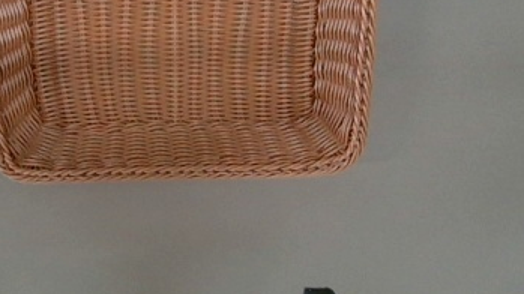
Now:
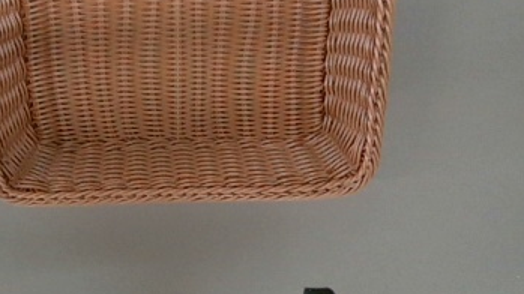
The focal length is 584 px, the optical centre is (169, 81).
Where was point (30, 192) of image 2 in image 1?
[35, 170]
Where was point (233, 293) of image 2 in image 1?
[229, 273]
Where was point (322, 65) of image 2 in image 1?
[311, 50]
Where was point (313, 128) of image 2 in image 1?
[303, 111]
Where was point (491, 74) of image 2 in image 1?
[472, 60]
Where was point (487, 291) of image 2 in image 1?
[473, 272]
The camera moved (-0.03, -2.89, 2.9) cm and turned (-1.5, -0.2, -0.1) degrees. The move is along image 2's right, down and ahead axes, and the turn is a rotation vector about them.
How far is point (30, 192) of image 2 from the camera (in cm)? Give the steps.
Match in image 1: (35, 170)
Lens distortion: small
Without the rotation = (35, 170) rotated by (1.5, 0.2, 0.1) degrees = (37, 154)
Disparity in y = 154 − 192 = -38 px
Pixels from centre = 154 − 81 = 73 px
Depth = (focal length × move down − pixels from centre × move ahead) / disparity = (584 × (-2.89) − 73 × 2.9) / (-38) = (-1687.76 − 211.7) / (-38) = -1899.46 / (-38) = 50.0 cm
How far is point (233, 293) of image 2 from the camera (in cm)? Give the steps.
Match in image 1: (229, 273)
Lens distortion: small
Without the rotation = (229, 273) rotated by (1.5, 0.2, 0.1) degrees = (230, 256)
Disparity in y = 256 − 293 = -37 px
Pixels from centre = 256 − 81 = 175 px
Depth = (focal length × move down − pixels from centre × move ahead) / disparity = (584 × (-2.89) − 175 × 2.9) / (-37) = (-1687.76 − 507.5) / (-37) = -2195.26 / (-37) = 59.3 cm
